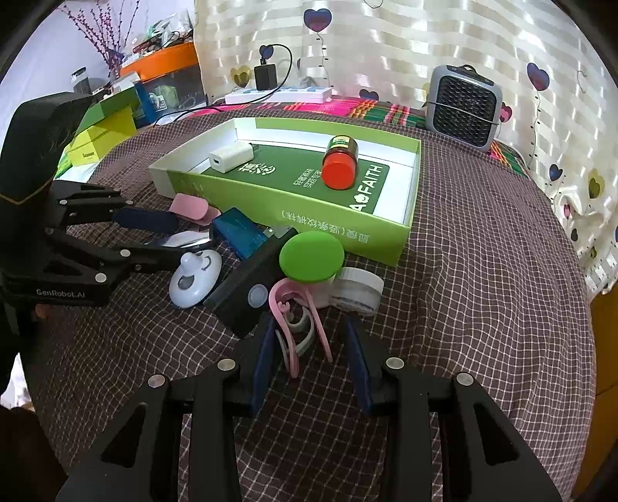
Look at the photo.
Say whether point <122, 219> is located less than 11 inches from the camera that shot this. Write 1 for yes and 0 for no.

1

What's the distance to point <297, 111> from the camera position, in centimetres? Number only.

35.6

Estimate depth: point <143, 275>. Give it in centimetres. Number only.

15.0

